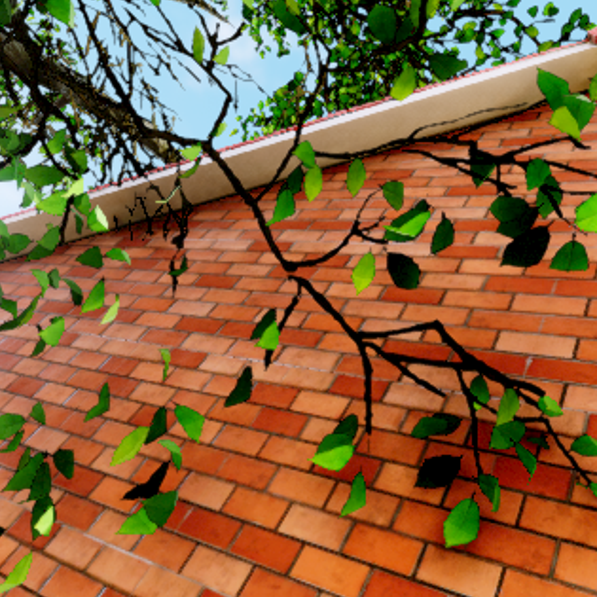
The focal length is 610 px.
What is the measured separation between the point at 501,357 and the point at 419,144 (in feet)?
7.59

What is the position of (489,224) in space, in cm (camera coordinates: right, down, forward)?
(102, -39, 319)

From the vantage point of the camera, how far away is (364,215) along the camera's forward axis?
3701 mm

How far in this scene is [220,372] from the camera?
2.89m

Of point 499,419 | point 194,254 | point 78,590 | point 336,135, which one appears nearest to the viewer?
point 499,419

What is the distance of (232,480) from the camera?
2330 mm

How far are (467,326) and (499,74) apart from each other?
7.55 ft

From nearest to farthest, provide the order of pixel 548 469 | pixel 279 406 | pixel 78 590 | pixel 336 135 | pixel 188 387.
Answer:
pixel 548 469
pixel 78 590
pixel 279 406
pixel 188 387
pixel 336 135

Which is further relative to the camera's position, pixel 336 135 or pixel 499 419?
pixel 336 135

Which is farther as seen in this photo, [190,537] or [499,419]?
[190,537]

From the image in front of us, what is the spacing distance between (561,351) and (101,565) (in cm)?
188

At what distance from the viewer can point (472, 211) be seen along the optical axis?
11.0ft

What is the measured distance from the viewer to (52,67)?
530cm

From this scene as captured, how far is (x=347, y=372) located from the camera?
2610 millimetres

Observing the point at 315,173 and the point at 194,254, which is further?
the point at 194,254

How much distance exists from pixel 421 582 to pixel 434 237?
1.01 m

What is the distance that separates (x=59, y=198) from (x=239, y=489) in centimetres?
136

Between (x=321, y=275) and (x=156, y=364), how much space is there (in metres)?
0.98

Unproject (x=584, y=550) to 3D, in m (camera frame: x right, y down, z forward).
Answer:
(0.81, 0.71, 1.70)

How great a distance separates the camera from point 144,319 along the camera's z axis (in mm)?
3511

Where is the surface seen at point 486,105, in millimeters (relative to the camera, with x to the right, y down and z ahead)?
(1310, -1349, 4177)

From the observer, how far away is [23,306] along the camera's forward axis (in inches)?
164

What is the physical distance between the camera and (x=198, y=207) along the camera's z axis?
462cm
